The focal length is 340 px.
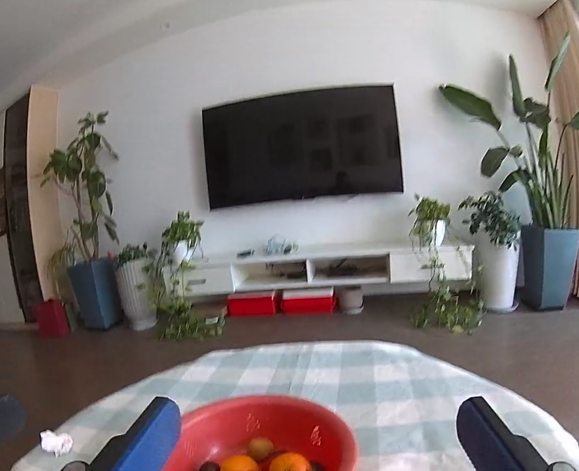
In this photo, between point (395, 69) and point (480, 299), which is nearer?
point (480, 299)

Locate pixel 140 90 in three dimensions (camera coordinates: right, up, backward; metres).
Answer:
(-1.238, 1.258, -2.446)

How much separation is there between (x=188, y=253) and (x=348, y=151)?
1.269m

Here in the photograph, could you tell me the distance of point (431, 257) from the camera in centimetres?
182.0

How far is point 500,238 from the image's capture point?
67.19 inches

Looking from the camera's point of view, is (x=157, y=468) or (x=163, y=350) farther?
(x=163, y=350)

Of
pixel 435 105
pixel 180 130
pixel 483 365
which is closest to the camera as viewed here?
pixel 483 365

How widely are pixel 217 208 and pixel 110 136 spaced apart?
1252mm

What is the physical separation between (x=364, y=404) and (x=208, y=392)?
0.774 ft

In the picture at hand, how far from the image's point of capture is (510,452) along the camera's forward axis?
5.7 cm

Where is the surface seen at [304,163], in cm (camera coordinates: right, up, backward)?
(9.5, 48.3, -222.8)

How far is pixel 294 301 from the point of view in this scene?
217.5 cm

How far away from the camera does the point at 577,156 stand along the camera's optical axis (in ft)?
5.618

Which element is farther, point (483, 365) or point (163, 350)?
point (163, 350)

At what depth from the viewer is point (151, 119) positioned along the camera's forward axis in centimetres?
244.4

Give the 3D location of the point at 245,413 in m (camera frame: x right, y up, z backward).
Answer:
(-0.052, -0.193, -0.333)

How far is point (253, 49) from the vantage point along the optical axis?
2.265 m

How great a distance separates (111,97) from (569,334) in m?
3.744

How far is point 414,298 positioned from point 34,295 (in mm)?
3358

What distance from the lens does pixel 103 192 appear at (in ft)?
7.362

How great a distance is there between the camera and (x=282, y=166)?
225.4 centimetres

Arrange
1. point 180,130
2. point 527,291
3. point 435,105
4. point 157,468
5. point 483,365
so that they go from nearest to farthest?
1. point 157,468
2. point 483,365
3. point 527,291
4. point 435,105
5. point 180,130

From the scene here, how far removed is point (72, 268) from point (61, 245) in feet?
2.069
